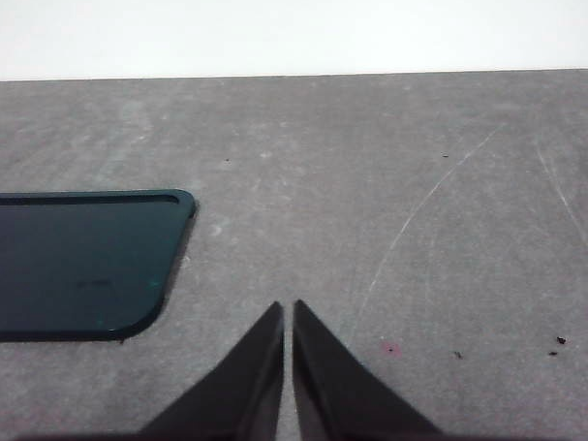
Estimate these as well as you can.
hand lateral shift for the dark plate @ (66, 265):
Left 6.2 in
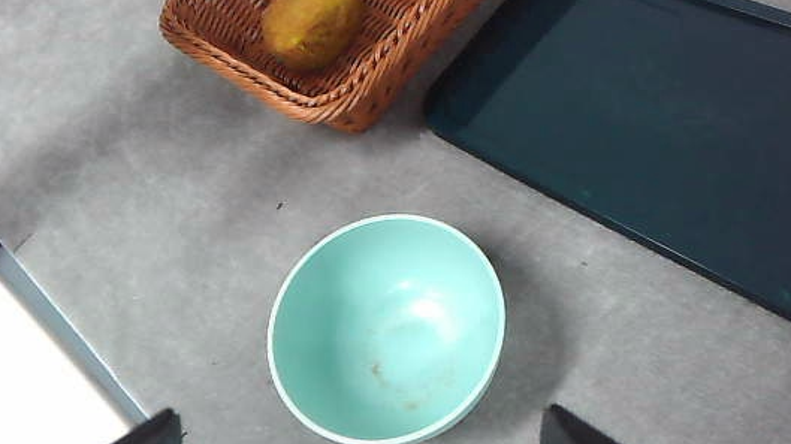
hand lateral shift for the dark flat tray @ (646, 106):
Right 6.5 in
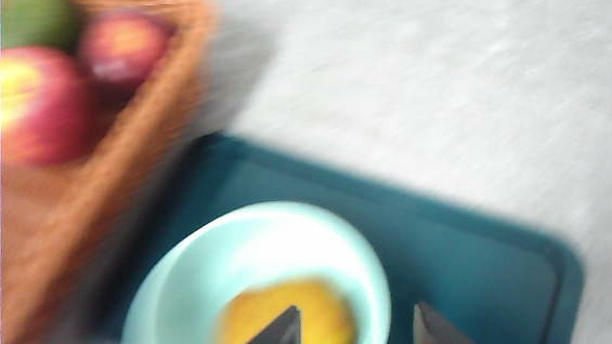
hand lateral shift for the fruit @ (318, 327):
Left 0.7 in
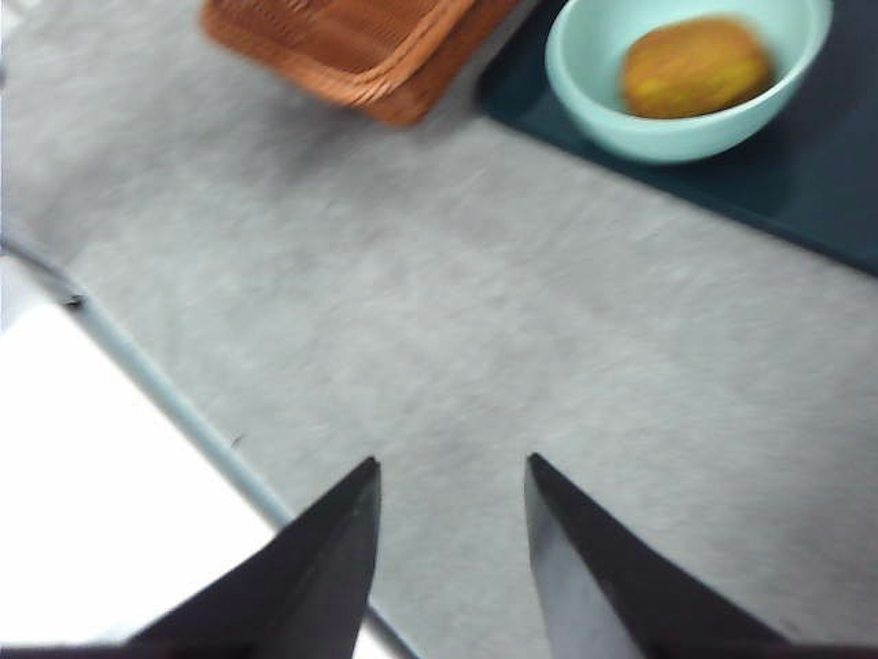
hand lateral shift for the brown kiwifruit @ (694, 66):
Right 4.5 in
